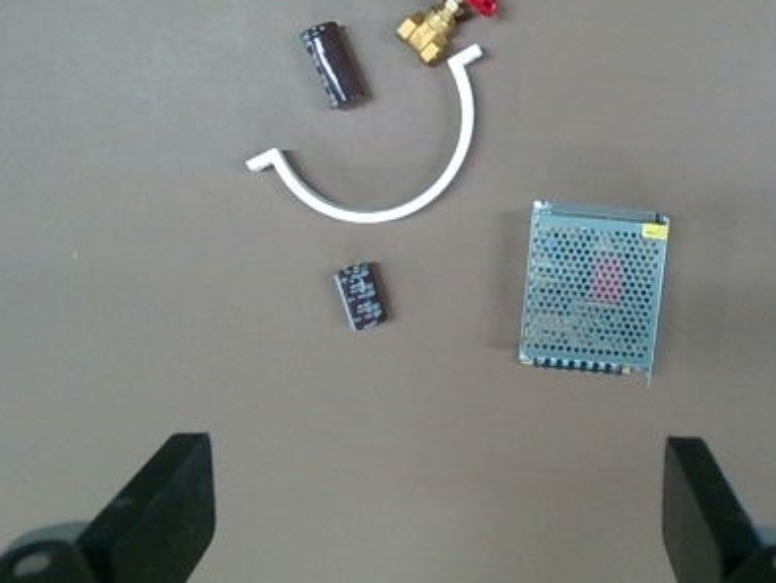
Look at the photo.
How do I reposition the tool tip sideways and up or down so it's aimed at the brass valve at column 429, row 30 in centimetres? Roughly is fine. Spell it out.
Left: three centimetres; up: fourteen centimetres
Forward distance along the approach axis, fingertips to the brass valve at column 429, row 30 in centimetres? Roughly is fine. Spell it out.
Forty-two centimetres
